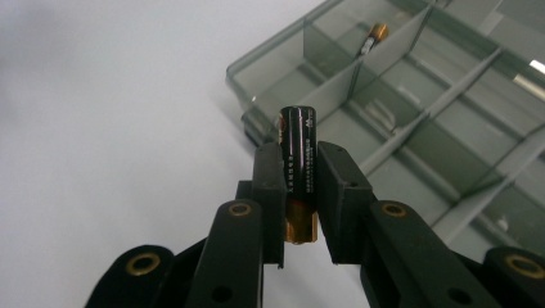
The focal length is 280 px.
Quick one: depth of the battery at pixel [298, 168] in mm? 98 millimetres
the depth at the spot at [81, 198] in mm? 192 millimetres
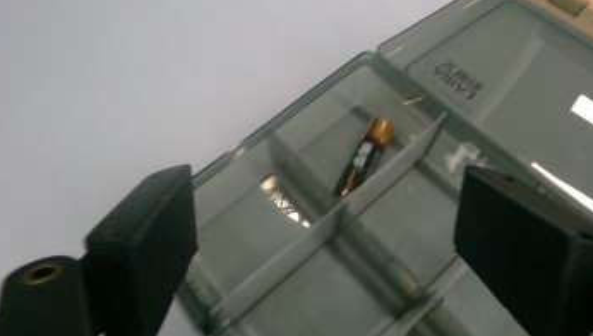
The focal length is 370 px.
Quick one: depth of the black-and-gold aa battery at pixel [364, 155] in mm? 184 millimetres
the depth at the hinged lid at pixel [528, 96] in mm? 210 millimetres
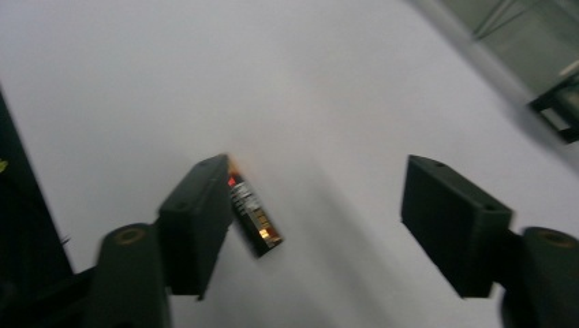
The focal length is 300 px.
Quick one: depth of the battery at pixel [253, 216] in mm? 135 millimetres
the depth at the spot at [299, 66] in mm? 166 millimetres
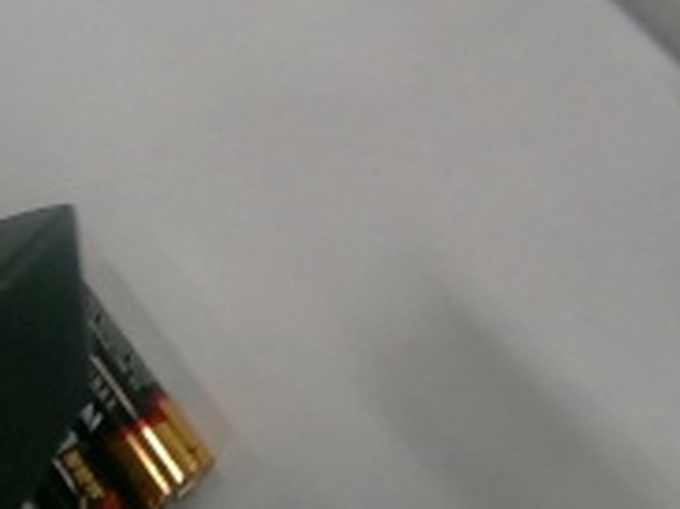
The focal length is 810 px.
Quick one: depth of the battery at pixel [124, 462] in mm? 142 millimetres
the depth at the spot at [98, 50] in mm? 174 millimetres
